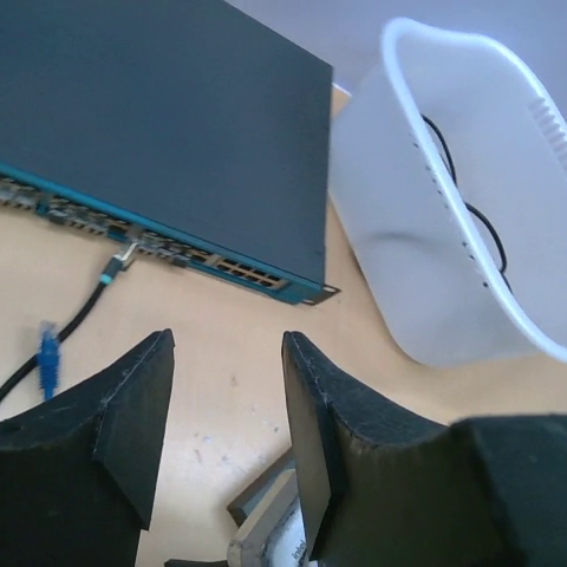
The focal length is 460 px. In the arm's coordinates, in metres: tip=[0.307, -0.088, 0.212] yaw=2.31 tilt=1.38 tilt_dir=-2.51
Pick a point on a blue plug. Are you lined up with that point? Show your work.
Blue plug: at (47, 357)
Where the gripper would land if lowered straight down: (93, 432)
Gap right in the picture: about -0.039 m
Gap up in the picture: about 0.040 m
Picture right, in the arm's axes = (cos(yaw), sin(yaw)) = (cos(2.31), sin(2.31)) = (-0.674, 0.739)
Picture up, in the arm's axes = (-sin(yaw), cos(yaw)) = (-0.739, -0.674)
Move = gap right * picture right + gap up * picture up = -0.039 * (-0.674, 0.739) + 0.040 * (-0.739, -0.674) = (-0.003, -0.056) m
Goal = tip + move = (0.307, -0.088) + (-0.003, -0.056) = (0.304, -0.144) m
Distance to move = sqrt((-0.003)^2 + (-0.056)^2) = 0.056 m
Lined up (within 0.02 m)? 0.056 >= 0.02, so no
